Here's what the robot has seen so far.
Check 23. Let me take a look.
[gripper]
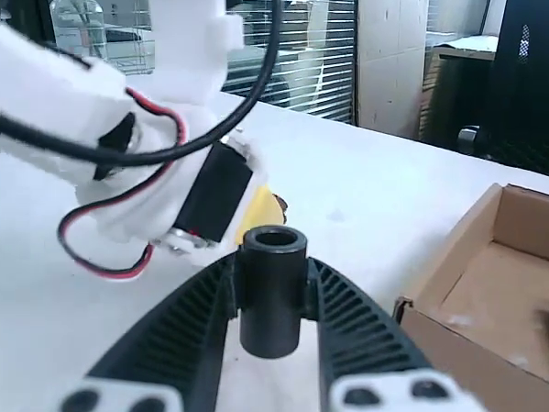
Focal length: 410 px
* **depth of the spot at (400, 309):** 165 millimetres.
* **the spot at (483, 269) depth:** 244 millimetres.
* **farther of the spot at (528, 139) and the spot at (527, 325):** The spot at (528, 139).
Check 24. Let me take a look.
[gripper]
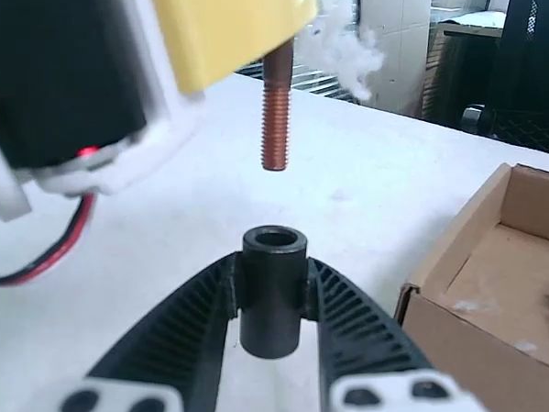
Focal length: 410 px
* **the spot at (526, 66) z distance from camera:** 608 millimetres.
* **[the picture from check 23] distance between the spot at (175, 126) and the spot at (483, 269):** 202 millimetres.
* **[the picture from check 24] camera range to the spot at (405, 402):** 72 millimetres.
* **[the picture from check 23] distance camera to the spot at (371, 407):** 72 millimetres.
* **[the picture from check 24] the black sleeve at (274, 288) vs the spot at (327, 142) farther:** The spot at (327, 142).
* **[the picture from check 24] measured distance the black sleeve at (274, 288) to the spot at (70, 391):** 59 millimetres.
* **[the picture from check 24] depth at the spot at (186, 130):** 74 millimetres.
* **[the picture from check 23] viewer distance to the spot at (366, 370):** 82 millimetres.
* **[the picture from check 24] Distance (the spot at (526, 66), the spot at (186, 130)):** 692 millimetres.
